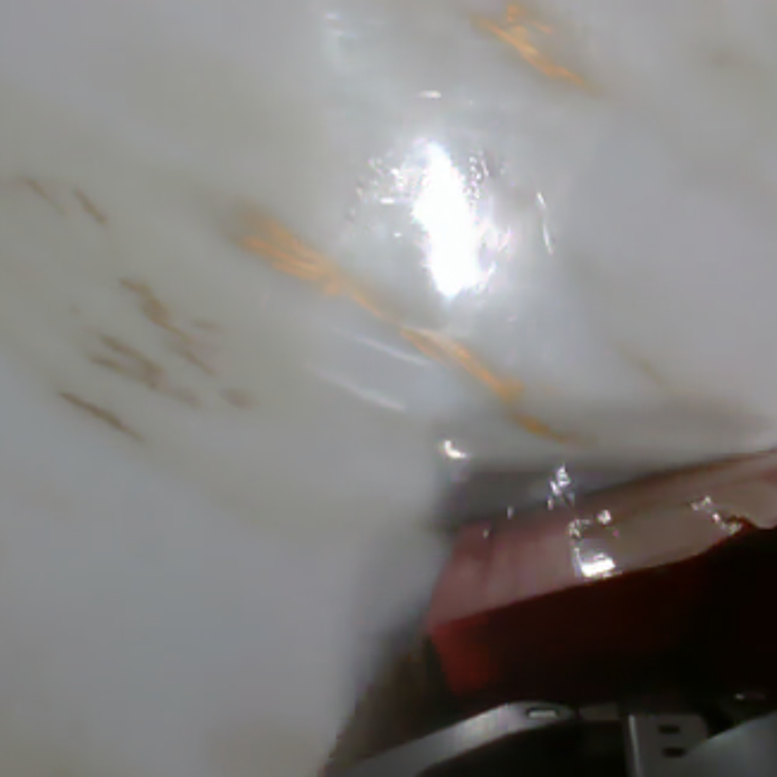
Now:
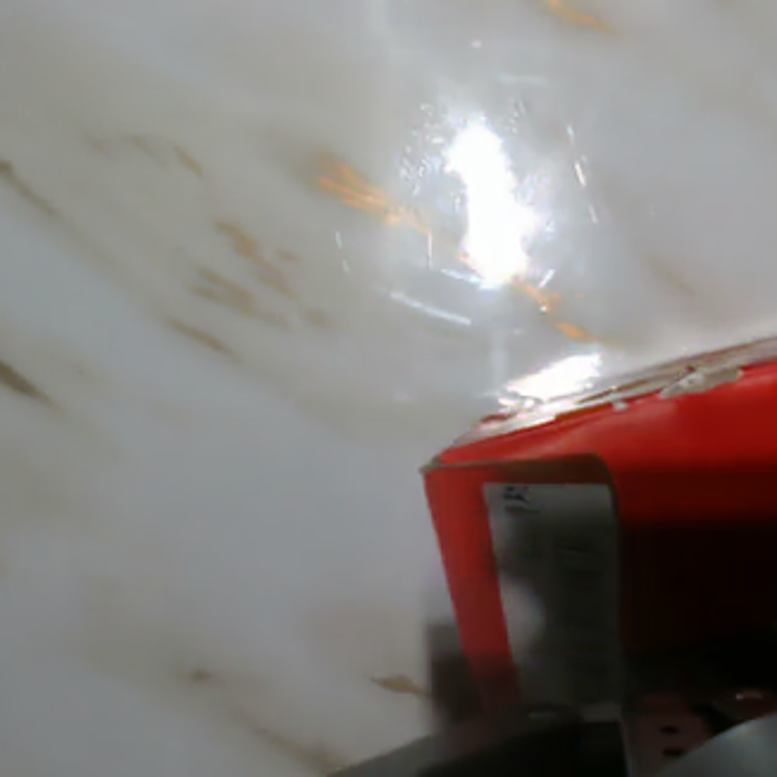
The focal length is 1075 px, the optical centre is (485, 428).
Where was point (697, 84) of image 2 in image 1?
[686, 154]
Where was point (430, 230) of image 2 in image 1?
[374, 304]
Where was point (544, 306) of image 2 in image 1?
[498, 392]
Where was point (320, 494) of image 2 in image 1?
[231, 600]
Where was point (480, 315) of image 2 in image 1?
[422, 401]
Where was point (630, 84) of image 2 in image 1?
[610, 149]
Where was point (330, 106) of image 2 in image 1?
[261, 153]
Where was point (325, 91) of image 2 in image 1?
[256, 137]
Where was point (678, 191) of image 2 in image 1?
[658, 274]
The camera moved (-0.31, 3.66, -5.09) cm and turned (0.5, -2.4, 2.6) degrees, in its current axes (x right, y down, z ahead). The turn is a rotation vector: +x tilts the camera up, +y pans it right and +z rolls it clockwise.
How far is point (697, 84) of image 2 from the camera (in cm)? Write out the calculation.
In image 1: (686, 154)
Lens distortion: small
Without the rotation = (686, 154) rotated by (-0.5, 2.4, -2.6) degrees = (720, 152)
Shift in y = 152 - 84 = 68 px
Pixels from centre = 152 - 428 = -276 px
Depth = (focal length * move down - pixels from centre * move ahead) / shift = (1075 * 3.66 - (-276) * (-5.09)) / 68 = (3934.5 - 1404.84) / 68 = 2529.66 / 68 = 37.2 cm
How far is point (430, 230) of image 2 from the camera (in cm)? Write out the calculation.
In image 1: (374, 304)
Lens distortion: small
Without the rotation = (374, 304) rotated by (-0.5, 2.4, -2.6) degrees = (414, 318)
Shift in y = 318 - 230 = 88 px
Pixels from centre = 318 - 428 = -110 px
Depth = (focal length * move down - pixels from centre * move ahead) / shift = (1075 * 3.66 - (-110) * (-5.09)) / 88 = (3934.5 - 559.9) / 88 = 3374.6 / 88 = 38.3 cm
